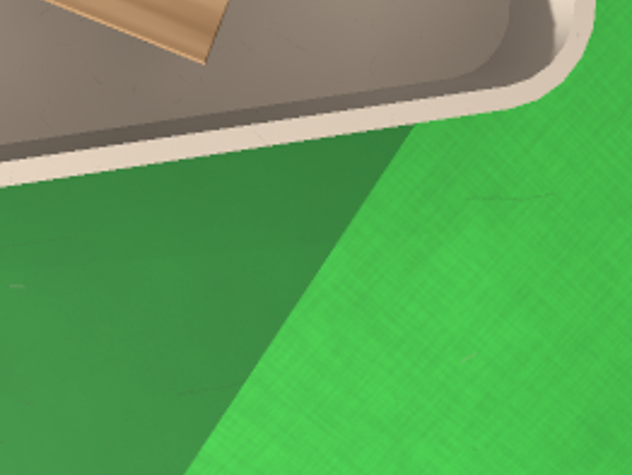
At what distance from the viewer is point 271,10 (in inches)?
7.66

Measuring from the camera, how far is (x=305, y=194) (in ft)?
0.687

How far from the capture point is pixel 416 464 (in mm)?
234

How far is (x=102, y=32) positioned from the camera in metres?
0.187

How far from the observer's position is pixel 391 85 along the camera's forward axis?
20.5 centimetres
